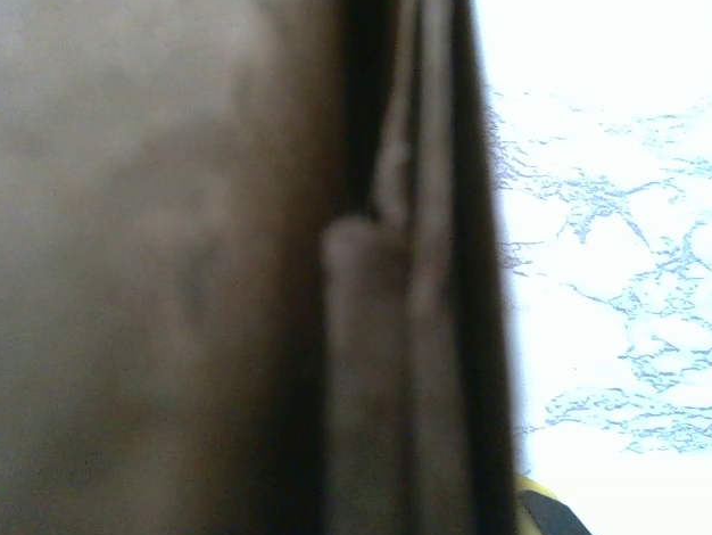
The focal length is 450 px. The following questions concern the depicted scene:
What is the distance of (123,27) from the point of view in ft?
0.75

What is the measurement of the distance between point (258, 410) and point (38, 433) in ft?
0.27

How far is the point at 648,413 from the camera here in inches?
6.41

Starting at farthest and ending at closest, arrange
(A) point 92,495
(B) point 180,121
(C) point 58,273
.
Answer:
(B) point 180,121
(C) point 58,273
(A) point 92,495

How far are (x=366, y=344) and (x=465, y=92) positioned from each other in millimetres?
132

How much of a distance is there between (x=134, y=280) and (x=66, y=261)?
32 mm

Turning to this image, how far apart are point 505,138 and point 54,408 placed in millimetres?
212

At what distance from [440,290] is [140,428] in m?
0.13

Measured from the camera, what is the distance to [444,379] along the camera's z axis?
0.554 ft

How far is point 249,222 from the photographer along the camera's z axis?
0.641 feet

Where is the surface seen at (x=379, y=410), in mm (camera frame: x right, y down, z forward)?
(9, 52, 162)

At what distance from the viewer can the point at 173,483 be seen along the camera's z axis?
15.8cm

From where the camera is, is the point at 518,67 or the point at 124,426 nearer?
the point at 124,426

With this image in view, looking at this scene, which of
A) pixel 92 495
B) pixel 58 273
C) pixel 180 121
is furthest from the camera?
pixel 180 121

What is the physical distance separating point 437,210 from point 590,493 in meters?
0.12

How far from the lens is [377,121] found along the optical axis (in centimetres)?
21.7

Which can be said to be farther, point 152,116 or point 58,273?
point 152,116

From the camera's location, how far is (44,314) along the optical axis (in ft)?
0.59

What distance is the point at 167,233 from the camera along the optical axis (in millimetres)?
194

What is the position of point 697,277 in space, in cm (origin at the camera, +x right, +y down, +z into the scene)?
(13.6, 0.4, 17.6)

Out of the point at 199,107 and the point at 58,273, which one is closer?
the point at 58,273

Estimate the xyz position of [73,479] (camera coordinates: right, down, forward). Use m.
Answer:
(-0.102, 0.077, 0.160)

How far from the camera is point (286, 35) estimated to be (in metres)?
0.22
